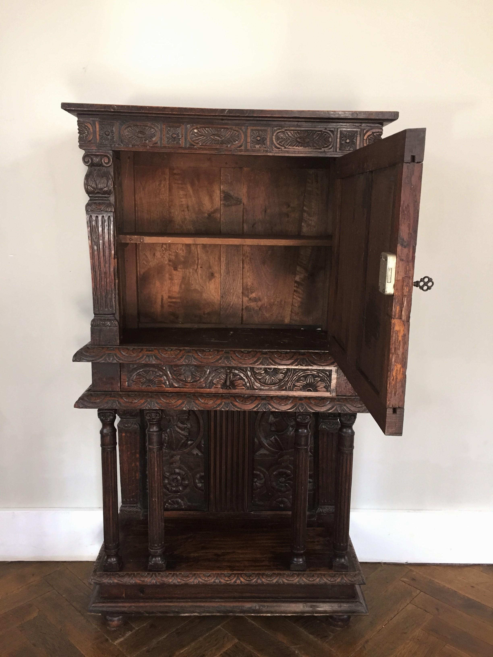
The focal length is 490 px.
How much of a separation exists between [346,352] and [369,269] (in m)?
0.27

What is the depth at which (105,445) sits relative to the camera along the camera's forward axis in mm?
1562

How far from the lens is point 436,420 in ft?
6.45

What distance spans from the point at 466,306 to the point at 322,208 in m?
0.68

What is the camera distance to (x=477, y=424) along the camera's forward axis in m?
1.97

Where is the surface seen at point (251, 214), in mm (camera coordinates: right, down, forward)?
(19, -411, 1754)

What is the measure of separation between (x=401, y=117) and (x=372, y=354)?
108 centimetres

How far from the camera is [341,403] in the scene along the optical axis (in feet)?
4.98

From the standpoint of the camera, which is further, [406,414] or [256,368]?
[406,414]

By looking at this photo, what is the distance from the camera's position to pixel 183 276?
5.83 ft

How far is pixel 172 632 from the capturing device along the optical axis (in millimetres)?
1661

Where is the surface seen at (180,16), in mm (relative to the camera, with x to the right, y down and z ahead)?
(-225, -1069, 1674)

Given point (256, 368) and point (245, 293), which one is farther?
point (245, 293)

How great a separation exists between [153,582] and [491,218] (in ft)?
5.76

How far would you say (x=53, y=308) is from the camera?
1.87 meters

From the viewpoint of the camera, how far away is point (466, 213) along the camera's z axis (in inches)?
71.2

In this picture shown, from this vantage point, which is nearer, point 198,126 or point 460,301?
point 198,126

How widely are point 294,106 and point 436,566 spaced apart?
190cm

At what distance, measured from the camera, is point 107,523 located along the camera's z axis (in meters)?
1.63

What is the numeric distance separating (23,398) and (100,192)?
0.97m

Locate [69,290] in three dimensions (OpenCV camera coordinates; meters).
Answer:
(-0.67, -0.14, 1.86)
